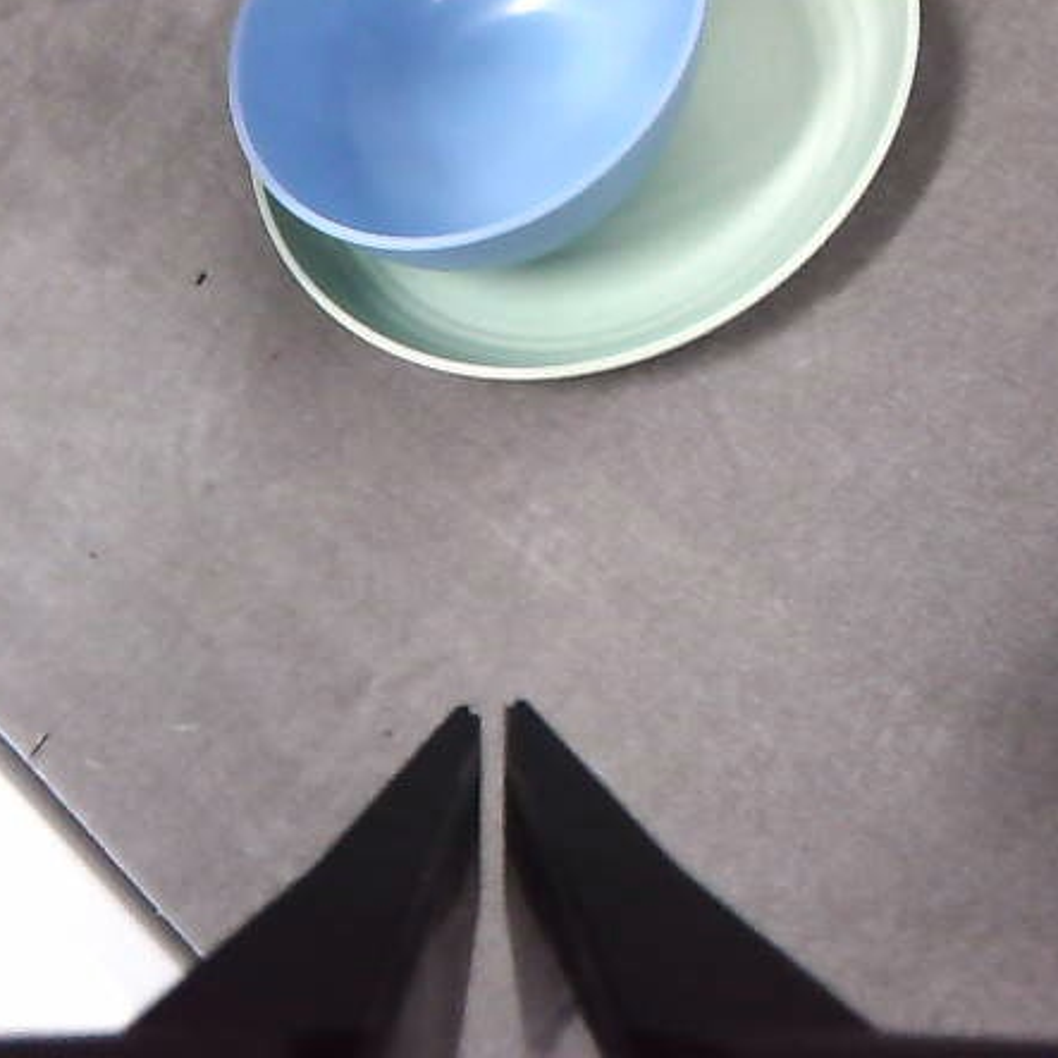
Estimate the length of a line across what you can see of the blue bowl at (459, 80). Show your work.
Physical size ≈ 12.9 cm
Edges: (230, 90), (684, 90)
Size in the image = 684 - 230 = 454 px
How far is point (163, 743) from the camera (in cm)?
32.5
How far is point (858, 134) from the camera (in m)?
0.298
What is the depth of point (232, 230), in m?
0.371
